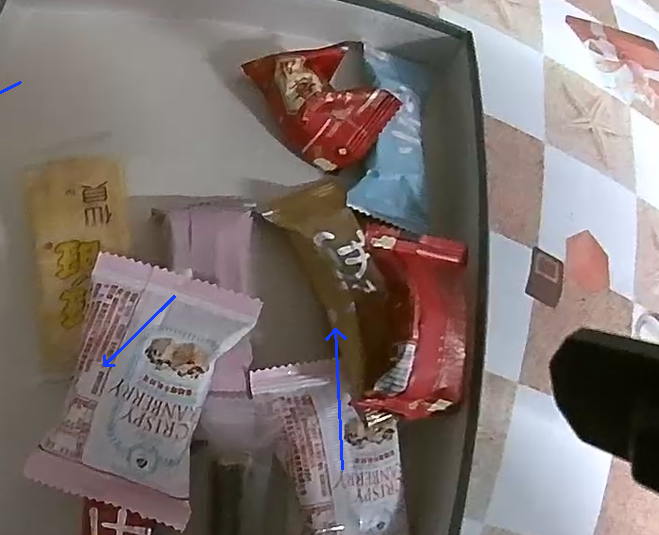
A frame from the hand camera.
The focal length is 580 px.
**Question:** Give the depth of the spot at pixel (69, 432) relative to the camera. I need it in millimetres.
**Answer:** Around 169mm.

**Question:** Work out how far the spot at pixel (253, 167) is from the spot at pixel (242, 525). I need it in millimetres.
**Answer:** Estimated: 146mm.

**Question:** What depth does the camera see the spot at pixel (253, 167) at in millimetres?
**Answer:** Roughly 247mm from the viewpoint.

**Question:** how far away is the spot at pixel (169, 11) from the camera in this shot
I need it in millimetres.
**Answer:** Around 258mm.

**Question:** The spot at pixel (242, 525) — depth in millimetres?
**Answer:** The camera is 194mm from the spot at pixel (242, 525).

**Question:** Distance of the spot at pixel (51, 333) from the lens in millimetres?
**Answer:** Roughly 197mm from the viewpoint.

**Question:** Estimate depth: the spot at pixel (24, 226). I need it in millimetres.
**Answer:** Roughly 214mm from the viewpoint.

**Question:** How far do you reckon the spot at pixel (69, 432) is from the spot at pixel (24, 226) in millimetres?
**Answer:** About 94mm.

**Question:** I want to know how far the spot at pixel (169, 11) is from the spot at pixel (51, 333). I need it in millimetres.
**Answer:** I'd say 166mm.

